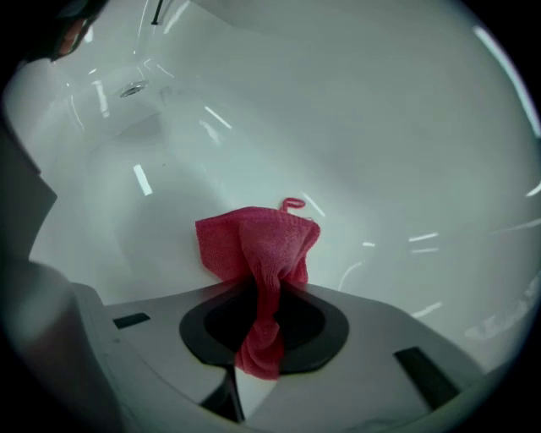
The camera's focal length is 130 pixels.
### How far away from the viewer does the pink cloth near <259, 246> sit in centimeters?
9.5 centimeters.

### please estimate depth for the surface at <274, 254>
[centimeters]
9.4 centimeters.

### Could you estimate how far the surface at <262, 234> is from the camera in centimeters?
9.8 centimeters.

### How far is the pink cloth near <259, 246> from the surface at <265, 313> in centimeters?
6.0 centimeters.

